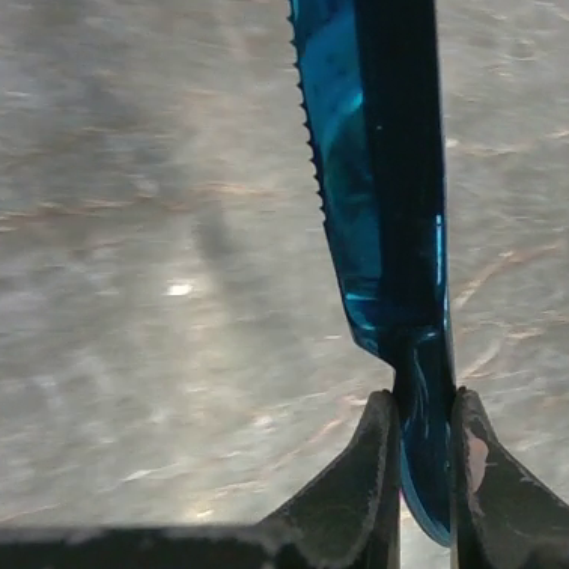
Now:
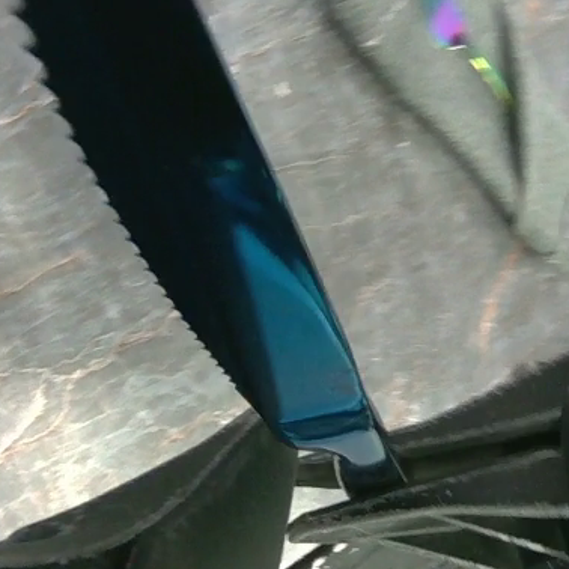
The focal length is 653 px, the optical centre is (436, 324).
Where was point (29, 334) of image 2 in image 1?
[511, 296]
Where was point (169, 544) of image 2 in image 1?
on the gripper
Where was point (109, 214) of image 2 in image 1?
out of view
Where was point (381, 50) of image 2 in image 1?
out of view
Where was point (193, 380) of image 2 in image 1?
out of view
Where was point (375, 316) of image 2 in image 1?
out of view
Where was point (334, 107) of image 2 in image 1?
out of view
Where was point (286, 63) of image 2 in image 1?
out of view
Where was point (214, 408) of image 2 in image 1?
out of view
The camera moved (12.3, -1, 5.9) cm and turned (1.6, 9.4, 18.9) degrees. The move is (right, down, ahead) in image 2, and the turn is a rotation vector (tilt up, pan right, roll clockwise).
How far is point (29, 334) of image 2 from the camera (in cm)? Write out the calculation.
Match in image 1: (511, 296)
Lens distortion: small
Without the rotation = (511, 296) rotated by (-1.6, -9.4, -18.9) degrees = (395, 309)
Parallax in x = 395 - 29 = 366 px
Pixels from centre = 395 - 436 = -41 px
Depth = (focal length * move right - pixels from centre * move ahead) / parallax = (653 * 12.3 - (-41) * 5.9) / 366 = (8031.9 - (-241.9)) / 366 = 8273.8 / 366 = 22.6 cm
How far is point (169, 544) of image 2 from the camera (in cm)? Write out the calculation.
Match in image 1: it moves with the camera, so can't triangulate
Estimated depth ~ 7.7 cm
